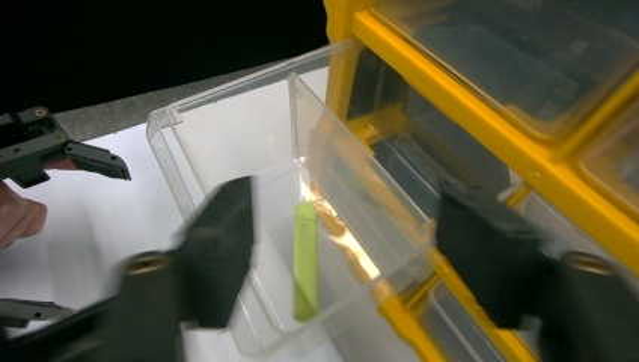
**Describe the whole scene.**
A yellow-framed storage unit with clear drawers stands on a white surface, and one drawer is pulled out with a long light green object in it. Dark, blurry gripper jaws are in the foreground. At the left, part of a hand and another dark gripper can be seen.

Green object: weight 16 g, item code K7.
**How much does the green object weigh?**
16 g

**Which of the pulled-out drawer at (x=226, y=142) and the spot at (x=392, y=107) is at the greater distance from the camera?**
spot at (x=392, y=107)

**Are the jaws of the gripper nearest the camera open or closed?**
The gripper is open.

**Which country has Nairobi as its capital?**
Kenya

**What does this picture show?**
A gripper's open jaws are reaching toward a clear plastic drawer with a light green stick-shaped object inside.

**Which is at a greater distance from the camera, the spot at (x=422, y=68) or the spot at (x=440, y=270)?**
spot at (x=440, y=270)

